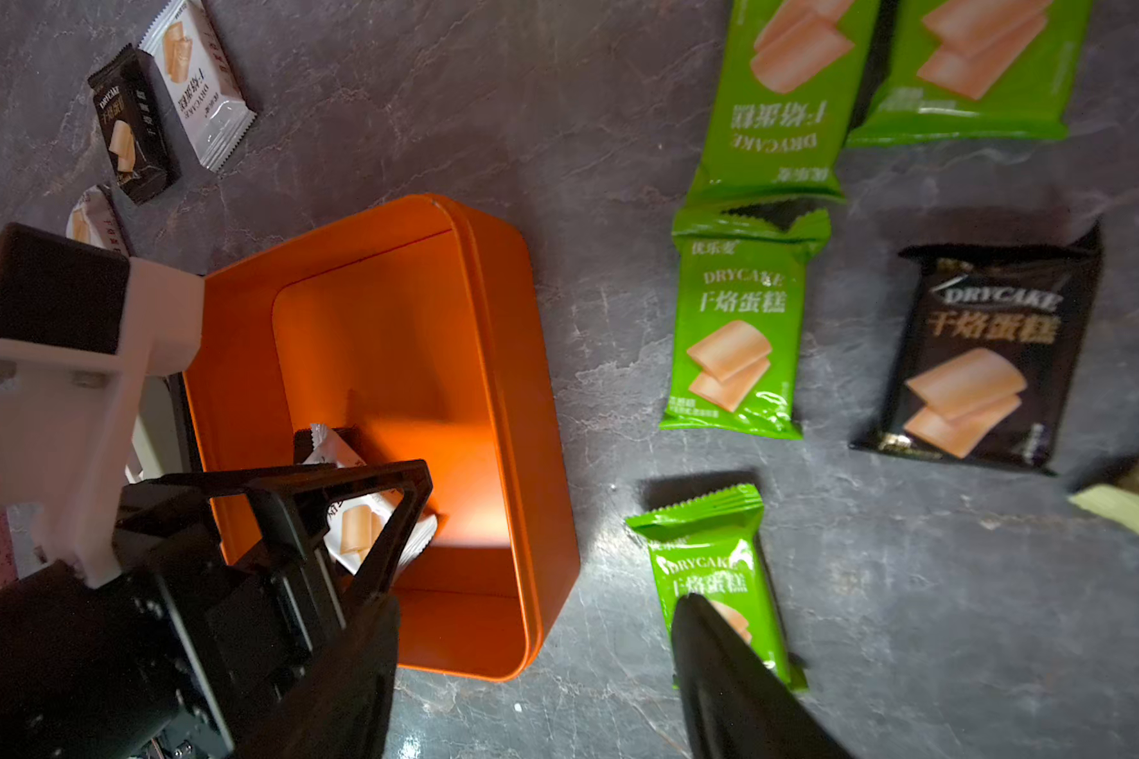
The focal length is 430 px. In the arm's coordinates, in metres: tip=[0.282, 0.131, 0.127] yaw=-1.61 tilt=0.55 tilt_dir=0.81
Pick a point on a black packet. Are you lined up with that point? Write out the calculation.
Black packet: pixel (1002, 300)
Going straight down, the gripper lands at: (637, 466)
Offset right in the image ≈ 0.110 m
Offset up in the image ≈ 0.067 m
Image right, in the arm's axes = (cos(yaw), sin(yaw)) = (cos(-1.61), sin(-1.61)) = (-0.039, -0.999)
Image up, in the arm's axes = (-sin(yaw), cos(yaw)) = (0.999, -0.039)
Move = offset right × image right + offset up × image up = 0.110 × (-0.039, -0.999) + 0.067 × (0.999, -0.039) = (0.063, -0.113) m
Goal = tip + move = (0.282, 0.131) + (0.063, -0.113) = (0.345, 0.018) m
Length of the move = √(0.063² + (-0.113)²) = 0.129 m
Lined up (within 0.02 m)? 0.129 ≥ 0.02, so no
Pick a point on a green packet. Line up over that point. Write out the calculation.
Green packet: pixel (698, 533)
Going straight down, the gripper lands at: (637, 466)
Offset right in the image ≈ 0.028 m
Offset up in the image ≈ -0.020 m
Image right, in the arm's axes = (cos(yaw), sin(yaw)) = (cos(-1.61), sin(-1.61)) = (-0.039, -0.999)
Image up, in the arm's axes = (-sin(yaw), cos(yaw)) = (0.999, -0.039)
Move = offset right × image right + offset up × image up = 0.028 × (-0.039, -0.999) + (-0.020) × (0.999, -0.039) = (-0.021, -0.027) m
Goal = tip + move = (0.282, 0.131) + (-0.021, -0.027) = (0.261, 0.104) m
Length of the move = √((-0.021)² + (-0.027)²) = 0.034 m
Lined up to begin with (within 0.02 m)? 0.034 ≥ 0.02, so no
